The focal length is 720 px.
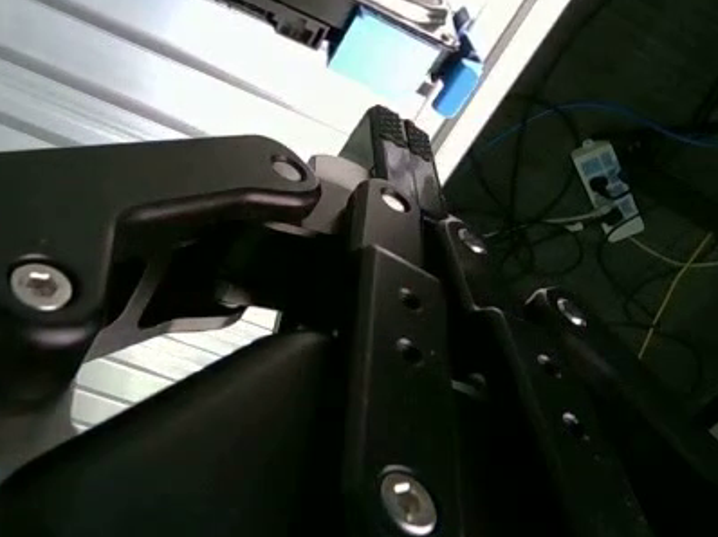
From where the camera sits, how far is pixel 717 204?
141.0 cm

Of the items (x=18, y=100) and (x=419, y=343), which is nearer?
(x=419, y=343)

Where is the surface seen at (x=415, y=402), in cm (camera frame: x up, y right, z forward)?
(-1.5, 0.6, 8.0)

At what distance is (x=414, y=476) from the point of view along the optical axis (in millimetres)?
71

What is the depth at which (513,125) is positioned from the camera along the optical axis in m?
1.33

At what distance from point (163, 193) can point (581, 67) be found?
127.9 cm

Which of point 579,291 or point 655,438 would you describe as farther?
point 579,291

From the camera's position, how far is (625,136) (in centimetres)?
133.5

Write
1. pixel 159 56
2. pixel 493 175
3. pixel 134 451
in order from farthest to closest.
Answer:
1. pixel 493 175
2. pixel 159 56
3. pixel 134 451

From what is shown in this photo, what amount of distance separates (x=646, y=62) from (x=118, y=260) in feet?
4.33

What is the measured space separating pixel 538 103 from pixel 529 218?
0.26m

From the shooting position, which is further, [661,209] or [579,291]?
[579,291]

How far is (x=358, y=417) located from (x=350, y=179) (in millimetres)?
71

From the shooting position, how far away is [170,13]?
34.9cm

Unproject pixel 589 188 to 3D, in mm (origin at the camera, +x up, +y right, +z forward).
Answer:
(159, 450, 1397)

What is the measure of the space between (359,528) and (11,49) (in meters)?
0.37

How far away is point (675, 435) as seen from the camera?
0.10 metres

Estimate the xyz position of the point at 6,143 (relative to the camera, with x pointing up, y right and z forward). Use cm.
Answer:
(7.1, -20.2, 39.7)

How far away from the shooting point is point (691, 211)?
1413 millimetres

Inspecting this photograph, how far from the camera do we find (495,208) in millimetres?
1445

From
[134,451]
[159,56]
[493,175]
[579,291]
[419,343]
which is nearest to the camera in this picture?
[134,451]

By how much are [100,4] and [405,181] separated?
274 millimetres

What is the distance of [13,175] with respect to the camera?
82 millimetres
